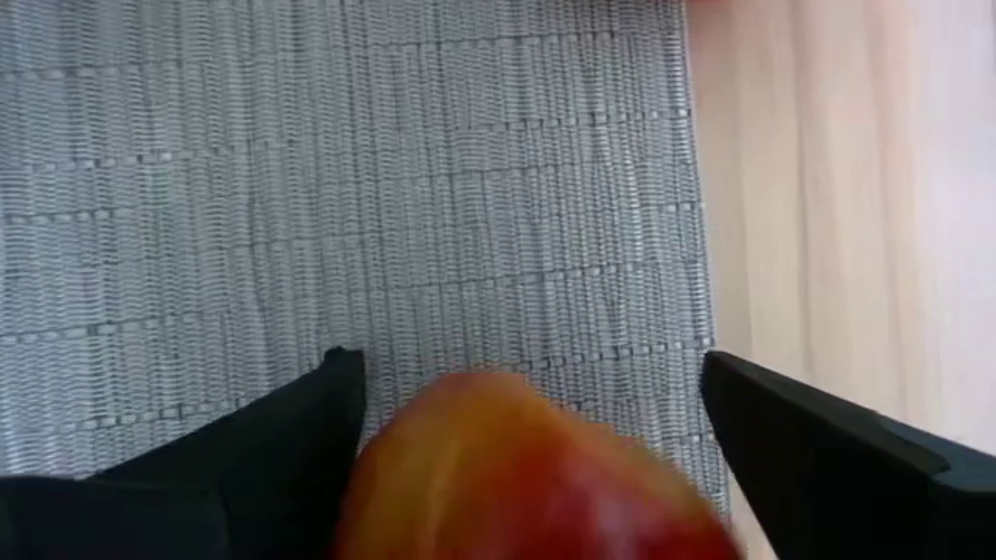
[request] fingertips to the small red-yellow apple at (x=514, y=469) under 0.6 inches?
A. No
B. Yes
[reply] A.
